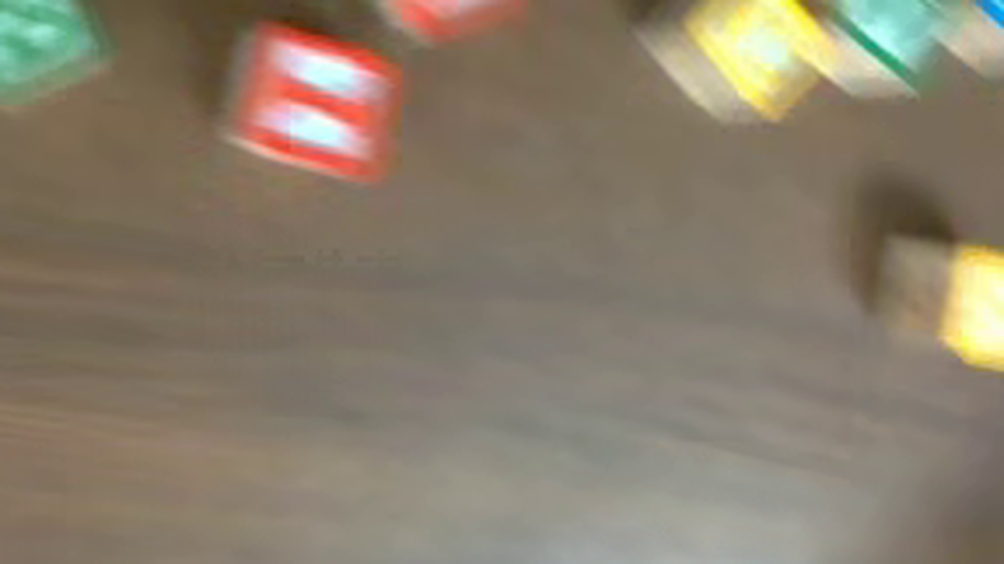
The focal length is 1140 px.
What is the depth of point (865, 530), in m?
0.365
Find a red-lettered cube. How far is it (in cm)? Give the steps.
Location: (313, 85)
Opposite edges: (297, 163), (330, 41)
Span in the image = sqrt((330 - 297)**2 + (163 - 41)**2) = 126 px
Physical span ~ 3.1 cm
Distance = focal length * physical span / span in the image = 1140 * 3.1 / 126 = 28.0 cm
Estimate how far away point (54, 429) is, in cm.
29.6
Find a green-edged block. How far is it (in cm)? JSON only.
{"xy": [19, 36], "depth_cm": 26.4}
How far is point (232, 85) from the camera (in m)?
0.306
